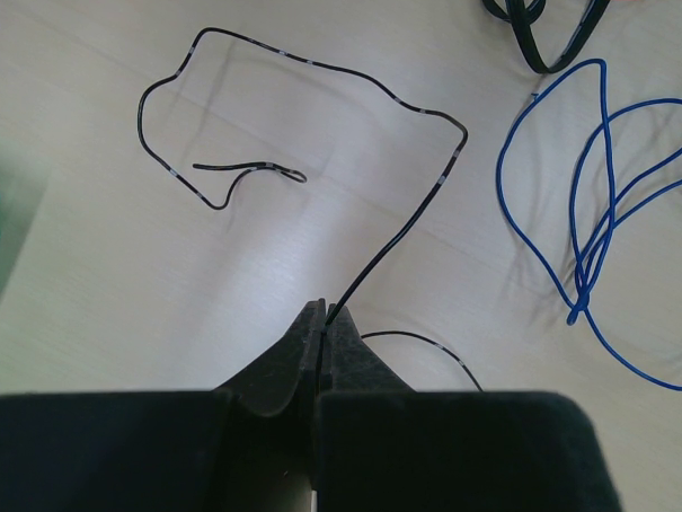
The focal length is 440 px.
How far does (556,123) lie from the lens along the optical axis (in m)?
0.194

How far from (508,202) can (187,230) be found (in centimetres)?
14.8

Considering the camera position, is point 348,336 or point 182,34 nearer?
point 348,336

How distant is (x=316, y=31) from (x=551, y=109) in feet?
0.361

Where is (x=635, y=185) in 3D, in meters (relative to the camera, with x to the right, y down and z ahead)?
(0.132, -0.032, 0.195)

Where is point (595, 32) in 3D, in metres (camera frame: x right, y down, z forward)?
(0.111, -0.097, 0.190)

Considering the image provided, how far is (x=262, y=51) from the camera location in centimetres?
19.7

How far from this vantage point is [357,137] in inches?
7.84

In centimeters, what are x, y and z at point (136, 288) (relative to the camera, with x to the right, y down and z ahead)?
(-9.7, 1.5, 21.0)

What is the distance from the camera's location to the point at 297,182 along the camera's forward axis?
0.202 meters

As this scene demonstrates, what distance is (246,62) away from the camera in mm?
198

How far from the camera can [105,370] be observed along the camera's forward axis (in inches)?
8.45

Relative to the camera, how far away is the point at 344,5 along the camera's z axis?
19.4cm

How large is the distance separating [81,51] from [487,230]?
0.202 metres

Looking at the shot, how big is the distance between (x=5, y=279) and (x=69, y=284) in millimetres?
32

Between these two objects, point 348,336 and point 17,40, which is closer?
point 348,336

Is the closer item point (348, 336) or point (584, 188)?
point (348, 336)

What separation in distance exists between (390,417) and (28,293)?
0.781 ft

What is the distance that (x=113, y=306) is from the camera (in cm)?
21.1

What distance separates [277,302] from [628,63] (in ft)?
0.619

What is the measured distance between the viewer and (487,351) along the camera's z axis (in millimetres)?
205
